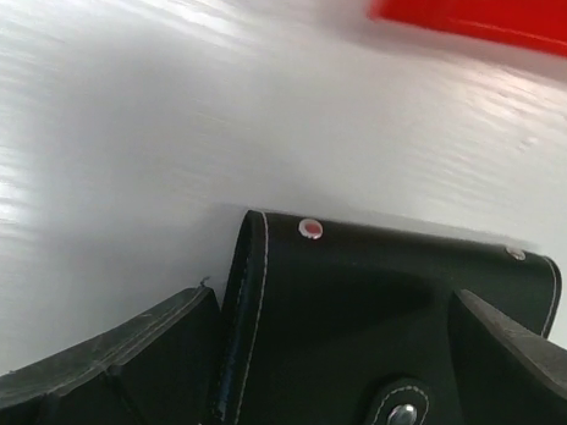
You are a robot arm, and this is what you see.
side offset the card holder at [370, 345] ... 1.2 centimetres right.
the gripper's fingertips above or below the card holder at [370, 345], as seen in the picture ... Above.
